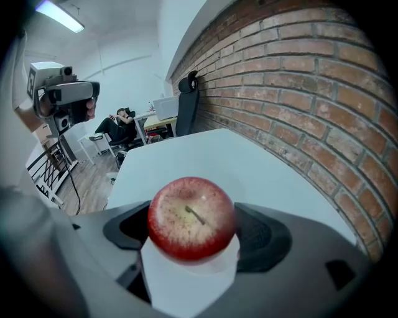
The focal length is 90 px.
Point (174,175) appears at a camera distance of 11 inches.
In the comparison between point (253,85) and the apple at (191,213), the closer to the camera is the apple at (191,213).
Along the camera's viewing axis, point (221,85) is 19 inches out.
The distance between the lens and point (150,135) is 42 inches.
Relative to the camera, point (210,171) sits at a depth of 11 inches.
